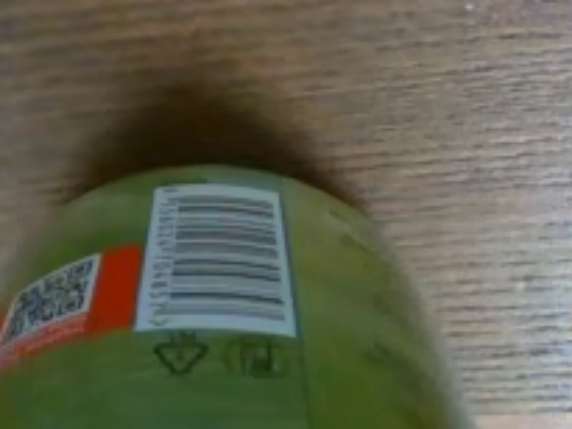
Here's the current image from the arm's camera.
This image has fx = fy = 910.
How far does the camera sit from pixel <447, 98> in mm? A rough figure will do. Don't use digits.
one hundred twenty-seven millimetres
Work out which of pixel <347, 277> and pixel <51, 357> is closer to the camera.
pixel <51, 357>
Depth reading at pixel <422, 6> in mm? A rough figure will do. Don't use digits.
one hundred twenty-two millimetres
